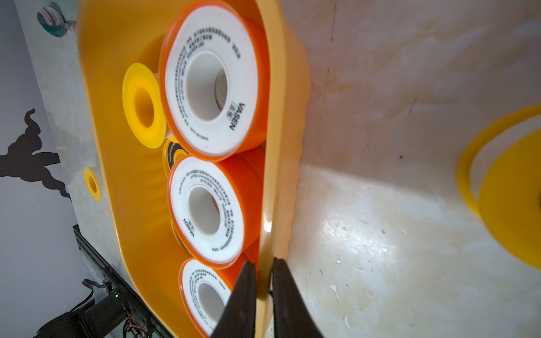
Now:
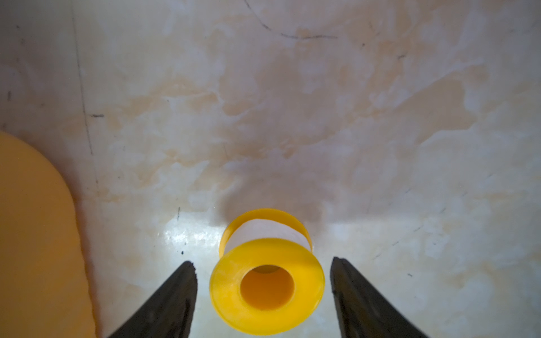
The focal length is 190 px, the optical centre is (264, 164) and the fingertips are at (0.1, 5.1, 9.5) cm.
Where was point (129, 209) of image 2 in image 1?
[353, 100]
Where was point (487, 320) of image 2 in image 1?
out of view
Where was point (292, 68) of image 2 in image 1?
out of view
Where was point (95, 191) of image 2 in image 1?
[324, 80]
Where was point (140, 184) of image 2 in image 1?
[374, 70]
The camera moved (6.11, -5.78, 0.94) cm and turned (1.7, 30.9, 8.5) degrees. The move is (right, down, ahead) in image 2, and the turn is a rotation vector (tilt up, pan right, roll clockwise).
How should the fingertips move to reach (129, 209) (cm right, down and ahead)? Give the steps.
Same point in image 1: (353, 100)
Lens distortion: small
Corrected for the turn = (353, 100) rotated by (-1.7, -30.9, -8.5) degrees = (236, 107)
Shift in x = 236 − 129 = 107 px
Pixels from centre = 236 − 264 = -28 px
Depth = (focal length × move right − pixels from centre × move ahead) / shift = (190 × 6.11 − (-28) × 0.94) / 107 = (1160.9 − (-26.32)) / 107 = 1187.22 / 107 = 11.1 cm
Right of the camera = (x − centre x) × depth / focal length = (129 − 264) × 11.1 / 190 = -7.9 cm
Down from the camera = (y − centre y) × depth / focal length = (209 − 164) × 11.1 / 190 = 2.6 cm
Offset = (right, down, depth) − fingertips = (-7.9, 2.6, 11.1) − (0.1, 5.1, 9.5) = (-8.0, -2.5, 1.6) cm
Would closing now pinch that exact spot? no
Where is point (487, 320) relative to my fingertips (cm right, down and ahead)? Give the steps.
Same point in image 1: out of view, so can't triangulate
Estimated depth ≈ 13.8 cm
Right of the camera ≈ 16.2 cm
Down from the camera ≈ 10.6 cm
Offset = (right, down, depth) − fingertips = (16.2, 10.6, 13.8) − (0.1, 5.1, 9.5) = (16.1, 5.5, 4.3) cm
Would closing now pinch that exact spot? no
